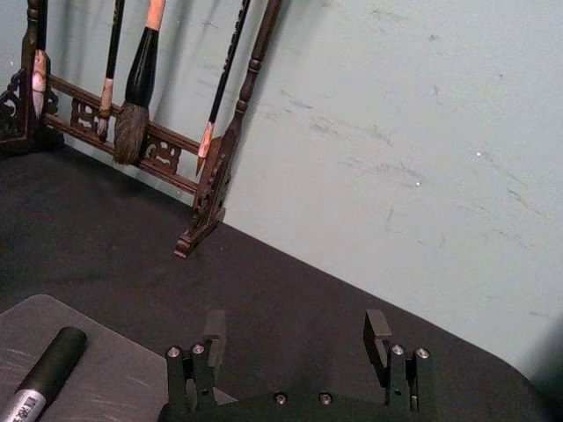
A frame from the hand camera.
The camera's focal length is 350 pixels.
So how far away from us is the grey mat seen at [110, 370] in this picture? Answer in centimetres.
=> 23.3
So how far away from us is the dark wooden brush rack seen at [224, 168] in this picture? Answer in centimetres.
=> 35.9
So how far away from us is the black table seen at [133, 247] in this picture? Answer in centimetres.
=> 34.9
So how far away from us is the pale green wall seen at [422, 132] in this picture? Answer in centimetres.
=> 34.3
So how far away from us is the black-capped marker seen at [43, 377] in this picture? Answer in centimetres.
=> 19.8
